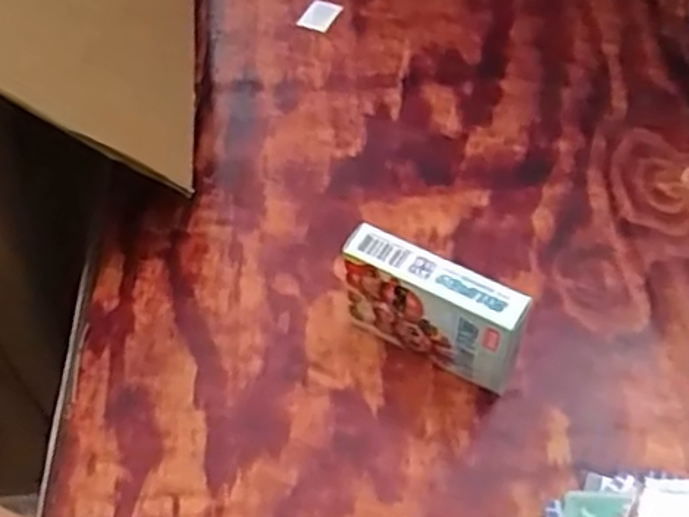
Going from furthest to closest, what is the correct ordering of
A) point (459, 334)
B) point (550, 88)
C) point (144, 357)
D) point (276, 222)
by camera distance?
point (550, 88)
point (276, 222)
point (144, 357)
point (459, 334)

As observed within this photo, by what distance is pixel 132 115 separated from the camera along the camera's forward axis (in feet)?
1.58

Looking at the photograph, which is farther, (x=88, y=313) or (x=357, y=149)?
(x=357, y=149)

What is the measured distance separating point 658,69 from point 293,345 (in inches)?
12.59

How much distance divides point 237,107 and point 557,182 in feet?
0.73

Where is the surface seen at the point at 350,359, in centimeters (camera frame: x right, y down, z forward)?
(0.3, 5.4, 46.0)

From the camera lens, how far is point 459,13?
638 mm

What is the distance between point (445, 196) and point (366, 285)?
11.7 cm

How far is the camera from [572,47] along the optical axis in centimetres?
60.6

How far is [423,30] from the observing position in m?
0.63

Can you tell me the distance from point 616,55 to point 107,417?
41.6cm

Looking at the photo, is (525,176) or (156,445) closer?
(156,445)

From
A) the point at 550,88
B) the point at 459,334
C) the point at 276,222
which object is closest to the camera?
the point at 459,334

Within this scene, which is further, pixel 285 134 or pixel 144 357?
pixel 285 134

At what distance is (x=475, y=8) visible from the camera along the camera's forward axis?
640 millimetres

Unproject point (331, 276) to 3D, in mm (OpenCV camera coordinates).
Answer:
(-8, 11, 495)

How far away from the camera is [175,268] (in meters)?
0.50

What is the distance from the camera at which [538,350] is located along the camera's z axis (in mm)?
457

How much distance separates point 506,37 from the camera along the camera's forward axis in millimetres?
619

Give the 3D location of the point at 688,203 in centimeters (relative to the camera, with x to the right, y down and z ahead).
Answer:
(20.5, -3.3, 51.8)

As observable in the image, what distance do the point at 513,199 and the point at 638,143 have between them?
9.8 cm

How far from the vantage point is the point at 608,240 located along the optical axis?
50.3 centimetres

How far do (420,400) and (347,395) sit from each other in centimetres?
3.8
